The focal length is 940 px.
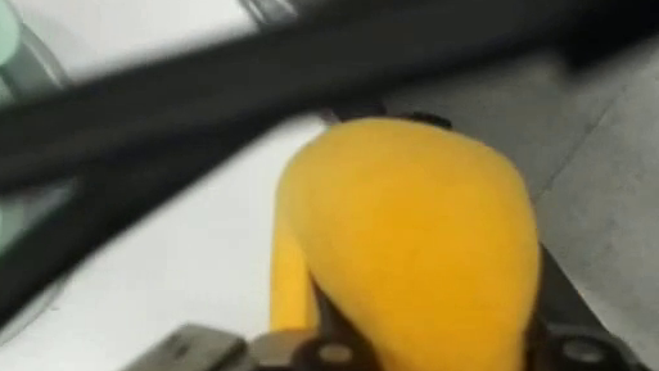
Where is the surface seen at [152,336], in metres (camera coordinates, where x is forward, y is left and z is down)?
(0.313, 0.060, 0.051)

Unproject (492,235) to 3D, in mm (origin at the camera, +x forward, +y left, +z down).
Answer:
(150, -25, 8)

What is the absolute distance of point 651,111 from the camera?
3.980 feet

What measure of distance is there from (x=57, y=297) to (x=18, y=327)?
16mm

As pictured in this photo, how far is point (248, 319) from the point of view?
0.311 metres

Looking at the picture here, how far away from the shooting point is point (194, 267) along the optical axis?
30.9 centimetres

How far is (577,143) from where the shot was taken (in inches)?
48.05

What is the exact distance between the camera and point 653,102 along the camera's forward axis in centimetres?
121.2

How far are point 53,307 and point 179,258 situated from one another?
4.7 centimetres

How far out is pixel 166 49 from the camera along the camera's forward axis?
0.300 metres

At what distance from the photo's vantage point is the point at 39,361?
31.5cm

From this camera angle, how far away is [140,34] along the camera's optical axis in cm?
30.0

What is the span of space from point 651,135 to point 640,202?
0.085 meters

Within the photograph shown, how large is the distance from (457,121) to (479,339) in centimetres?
110.0

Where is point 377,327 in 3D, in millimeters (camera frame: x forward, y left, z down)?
(136, -7, 21)

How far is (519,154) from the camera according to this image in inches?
48.23
